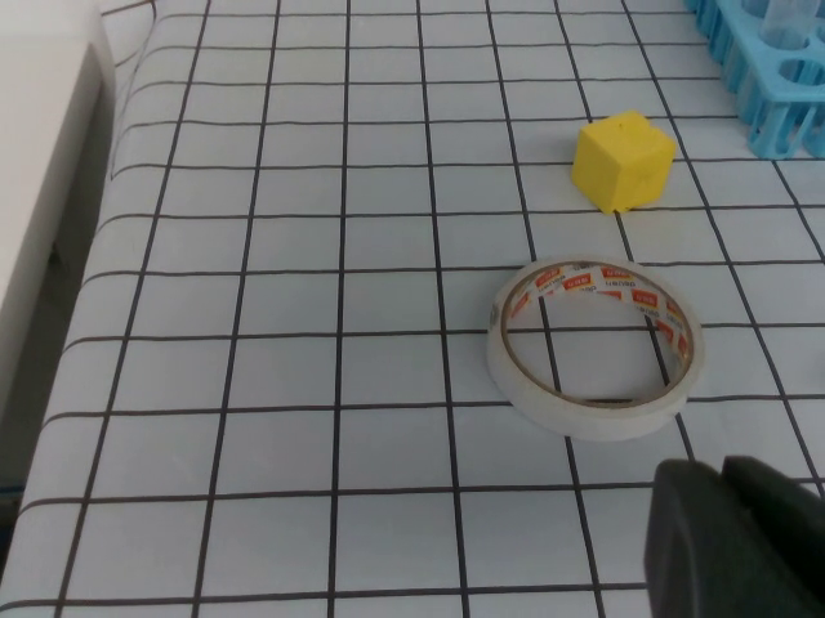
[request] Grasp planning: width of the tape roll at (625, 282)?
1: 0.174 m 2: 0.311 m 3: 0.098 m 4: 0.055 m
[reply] 3
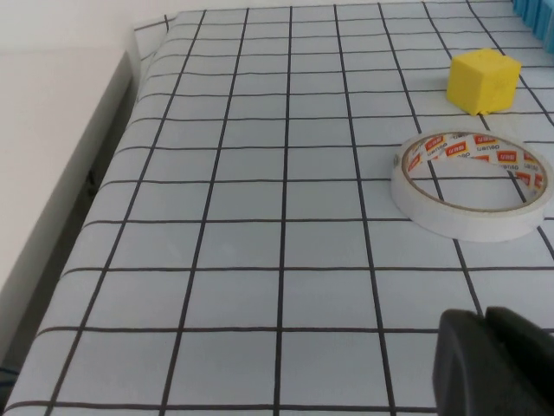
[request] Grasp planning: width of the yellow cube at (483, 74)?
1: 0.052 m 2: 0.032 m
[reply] 1
